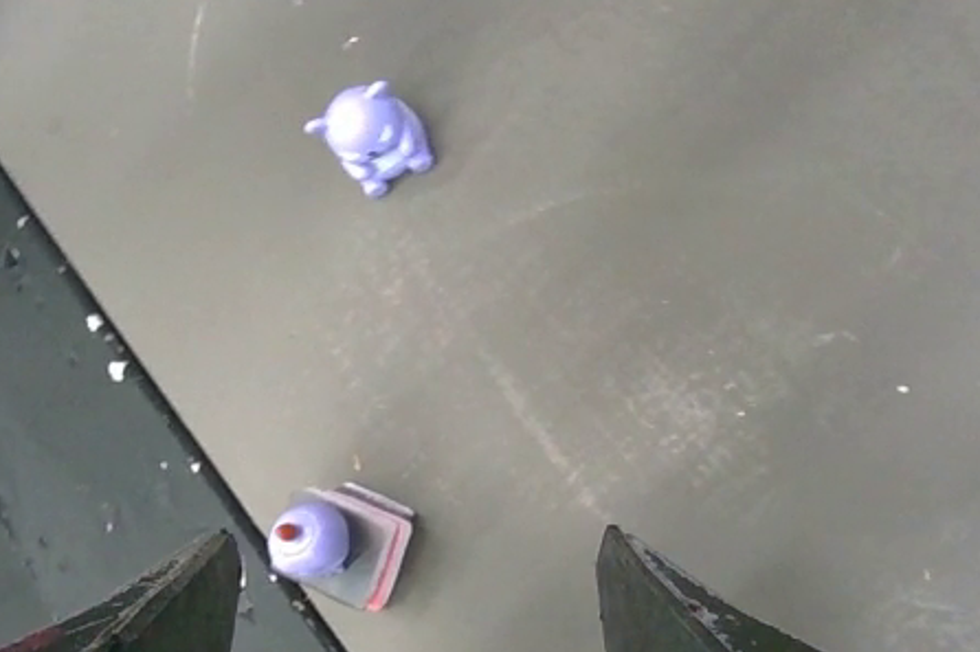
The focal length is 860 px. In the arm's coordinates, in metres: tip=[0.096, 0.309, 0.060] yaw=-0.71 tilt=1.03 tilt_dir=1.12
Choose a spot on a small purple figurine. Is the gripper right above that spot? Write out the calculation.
Small purple figurine: pixel (374, 132)
Spot straight below the gripper: (508, 546)
Offset right in the picture ~ -0.023 m
Offset up in the picture ~ 0.091 m
Picture right, in the arm's axes = (cos(yaw), sin(yaw)) = (cos(-0.71), sin(-0.71)) = (0.758, -0.652)
Picture up, in the arm's axes = (-sin(yaw), cos(yaw)) = (0.652, 0.758)
Move = offset right * picture right + offset up * picture up = -0.023 * (0.758, -0.652) + 0.091 * (0.652, 0.758) = (0.042, 0.084) m
Target = tip + move = (0.096, 0.309) + (0.042, 0.084) = (0.138, 0.393) m
Length of the move = sqrt(0.042**2 + 0.084**2) = 0.094 m
Lined up (within 0.02 m)? 0.094 >= 0.02, so no
